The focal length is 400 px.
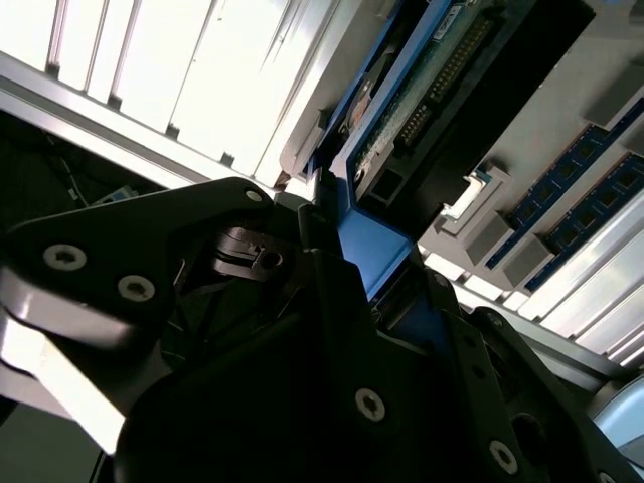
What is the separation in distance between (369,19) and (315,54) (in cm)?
3.7

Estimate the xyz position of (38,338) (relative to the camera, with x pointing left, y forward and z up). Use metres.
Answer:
(0.046, 0.064, -0.016)

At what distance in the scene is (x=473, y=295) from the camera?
0.320 meters

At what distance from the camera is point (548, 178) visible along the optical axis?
0.826 feet

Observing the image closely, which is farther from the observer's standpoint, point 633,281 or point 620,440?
point 620,440

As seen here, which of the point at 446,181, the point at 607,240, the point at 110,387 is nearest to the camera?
the point at 110,387

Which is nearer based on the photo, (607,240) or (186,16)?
(186,16)

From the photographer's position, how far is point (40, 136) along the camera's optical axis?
3.637 feet

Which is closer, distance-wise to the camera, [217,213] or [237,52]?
[217,213]

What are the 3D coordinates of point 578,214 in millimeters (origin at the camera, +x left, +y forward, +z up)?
(-171, 262, 17)

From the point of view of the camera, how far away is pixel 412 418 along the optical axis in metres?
0.075

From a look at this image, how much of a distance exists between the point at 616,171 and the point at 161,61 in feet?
0.959

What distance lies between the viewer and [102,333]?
2.48 inches

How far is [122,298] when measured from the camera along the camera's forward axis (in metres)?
0.065

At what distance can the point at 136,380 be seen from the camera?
0.064m

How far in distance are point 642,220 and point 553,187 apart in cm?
9.6

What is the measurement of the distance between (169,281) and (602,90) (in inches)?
10.56

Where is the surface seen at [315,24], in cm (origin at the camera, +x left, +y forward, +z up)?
(0.3, 23.0, 12.5)

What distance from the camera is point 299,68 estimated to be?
9.53 inches

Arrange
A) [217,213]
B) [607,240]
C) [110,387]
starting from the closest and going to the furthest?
1. [110,387]
2. [217,213]
3. [607,240]

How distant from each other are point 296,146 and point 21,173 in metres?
1.261

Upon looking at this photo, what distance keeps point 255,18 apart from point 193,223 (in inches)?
7.40

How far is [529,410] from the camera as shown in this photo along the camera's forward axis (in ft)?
0.318
